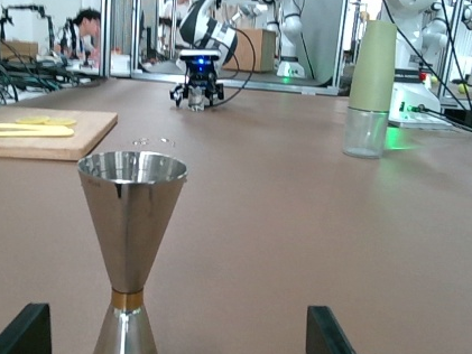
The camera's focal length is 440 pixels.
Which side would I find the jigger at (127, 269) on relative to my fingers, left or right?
left
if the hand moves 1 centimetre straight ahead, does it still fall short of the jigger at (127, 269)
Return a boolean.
true
